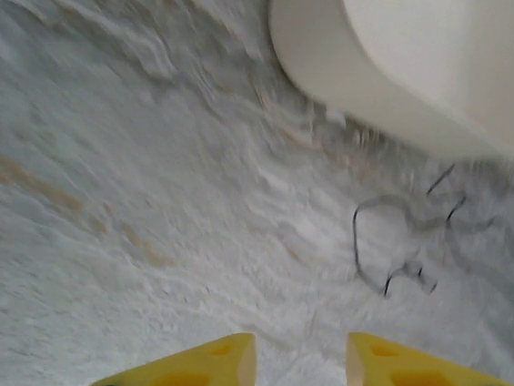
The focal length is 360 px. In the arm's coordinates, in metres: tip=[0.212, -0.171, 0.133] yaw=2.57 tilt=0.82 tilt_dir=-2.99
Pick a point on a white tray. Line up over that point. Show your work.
White tray: at (428, 82)
Going straight down, the gripper lands at: (156, 296)
Gap right in the picture ~ 0.245 m
Gap up in the picture ~ 0.181 m
Picture right, in the arm's axes = (cos(yaw), sin(yaw)) = (cos(2.57), sin(2.57)) = (-0.841, 0.541)
Picture up, in the arm's axes = (-sin(yaw), cos(yaw)) = (-0.541, -0.841)
Move = gap right * picture right + gap up * picture up = 0.245 * (-0.841, 0.541) + 0.181 * (-0.541, -0.841) = (-0.304, -0.020) m
Goal = tip + move = (0.212, -0.171) + (-0.304, -0.020) = (-0.092, -0.191) m
Distance to move = sqrt((-0.304)**2 + (-0.020)**2) = 0.305 m
Lined up before moving (within 0.02 m)? 0.305 >= 0.02, so no
